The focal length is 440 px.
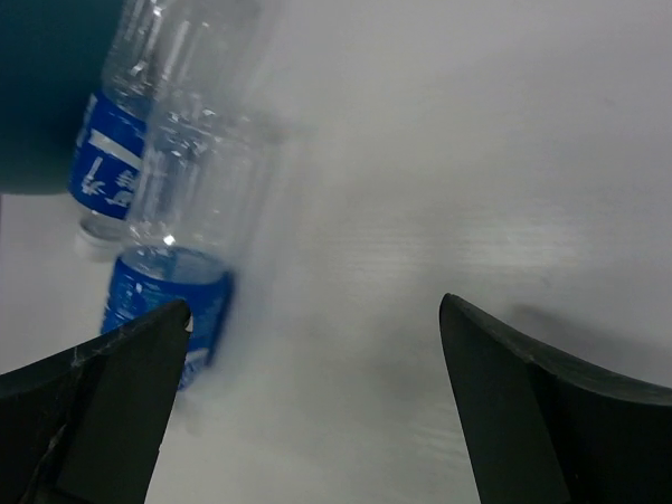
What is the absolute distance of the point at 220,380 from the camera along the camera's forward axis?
27.6 centimetres

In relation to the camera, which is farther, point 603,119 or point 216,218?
point 216,218

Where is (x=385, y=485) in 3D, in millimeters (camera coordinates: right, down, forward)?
(22, 107, 201)

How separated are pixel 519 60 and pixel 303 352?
6.69 inches

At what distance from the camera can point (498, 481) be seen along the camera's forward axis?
0.103 m

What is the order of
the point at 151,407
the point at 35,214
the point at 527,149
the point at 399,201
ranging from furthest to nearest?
the point at 35,214
the point at 399,201
the point at 527,149
the point at 151,407

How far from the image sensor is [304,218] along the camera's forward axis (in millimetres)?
243

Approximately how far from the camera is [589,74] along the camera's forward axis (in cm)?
16.3

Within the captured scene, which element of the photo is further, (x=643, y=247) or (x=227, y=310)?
(x=227, y=310)

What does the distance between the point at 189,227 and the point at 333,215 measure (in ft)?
0.415

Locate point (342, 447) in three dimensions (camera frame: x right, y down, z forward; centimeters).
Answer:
(0.3, 9.6, 21.6)

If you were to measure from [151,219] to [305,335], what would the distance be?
0.124 meters

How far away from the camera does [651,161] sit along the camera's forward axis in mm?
149

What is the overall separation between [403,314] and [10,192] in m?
0.324

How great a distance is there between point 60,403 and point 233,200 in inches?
8.36

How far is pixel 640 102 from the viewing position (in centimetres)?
15.2

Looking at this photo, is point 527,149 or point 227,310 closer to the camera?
point 527,149

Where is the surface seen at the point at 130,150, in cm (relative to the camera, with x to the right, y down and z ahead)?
(-12.6, -6.2, 26.8)

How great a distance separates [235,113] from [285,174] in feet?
0.220

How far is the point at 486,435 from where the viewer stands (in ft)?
0.359

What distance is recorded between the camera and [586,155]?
0.161 metres

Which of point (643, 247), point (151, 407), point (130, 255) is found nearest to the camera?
point (151, 407)

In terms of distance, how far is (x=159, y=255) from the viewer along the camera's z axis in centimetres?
24.1
